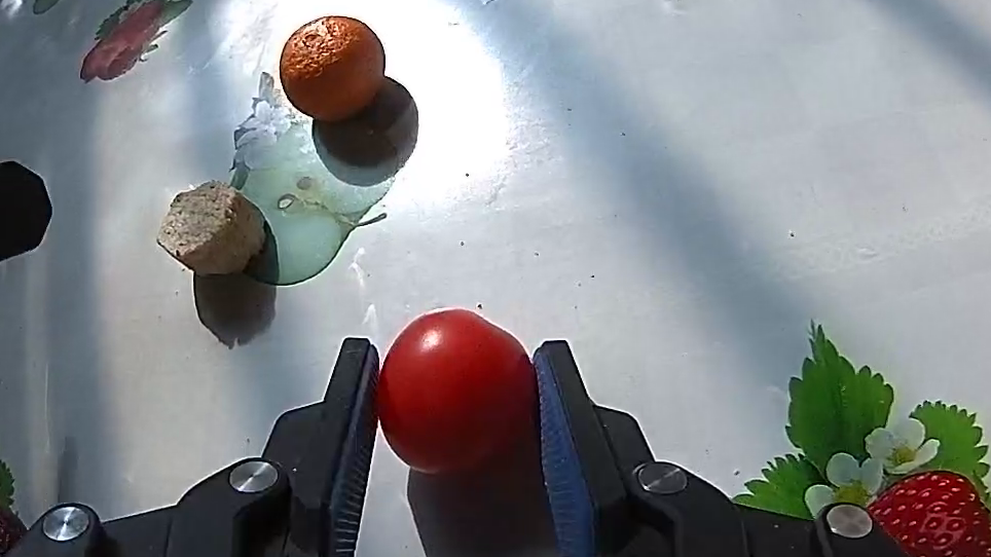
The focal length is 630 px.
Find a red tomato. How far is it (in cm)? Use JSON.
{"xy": [455, 380], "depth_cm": 10.8}
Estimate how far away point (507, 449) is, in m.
0.122
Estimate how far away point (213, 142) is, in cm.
21.0
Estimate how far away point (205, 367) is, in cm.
15.9
